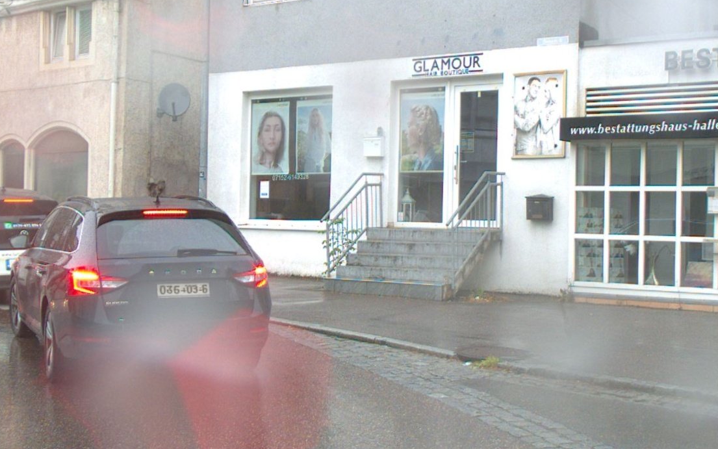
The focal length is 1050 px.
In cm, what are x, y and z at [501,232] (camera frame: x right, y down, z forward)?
(222, 12, 1631)

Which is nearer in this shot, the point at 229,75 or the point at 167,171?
the point at 229,75

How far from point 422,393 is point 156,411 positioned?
2.07m

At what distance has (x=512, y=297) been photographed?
15.9 metres

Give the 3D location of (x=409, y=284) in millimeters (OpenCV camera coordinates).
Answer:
(737, 832, 15366)

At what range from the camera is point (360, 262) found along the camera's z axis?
54.6 ft

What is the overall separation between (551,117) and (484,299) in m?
2.96

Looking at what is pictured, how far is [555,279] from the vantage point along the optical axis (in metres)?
15.9

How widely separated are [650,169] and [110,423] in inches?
366

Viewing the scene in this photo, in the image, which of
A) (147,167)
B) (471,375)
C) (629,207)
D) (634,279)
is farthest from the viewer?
(147,167)

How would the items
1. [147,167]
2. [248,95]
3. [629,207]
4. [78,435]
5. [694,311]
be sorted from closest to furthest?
[78,435] → [694,311] → [629,207] → [248,95] → [147,167]

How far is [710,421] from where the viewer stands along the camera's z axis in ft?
25.0

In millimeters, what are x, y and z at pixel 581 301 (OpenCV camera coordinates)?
(3233, 1064, 15229)

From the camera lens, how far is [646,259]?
16764 millimetres

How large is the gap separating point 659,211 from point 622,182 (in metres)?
0.72

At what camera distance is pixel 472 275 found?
54.8 ft

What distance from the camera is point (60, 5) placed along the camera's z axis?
23.0 m

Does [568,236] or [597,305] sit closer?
[597,305]

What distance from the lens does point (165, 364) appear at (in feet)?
26.4

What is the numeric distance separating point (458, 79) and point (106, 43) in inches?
342

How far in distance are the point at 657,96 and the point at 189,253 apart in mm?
9308

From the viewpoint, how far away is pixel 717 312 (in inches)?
547

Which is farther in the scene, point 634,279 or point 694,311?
point 634,279
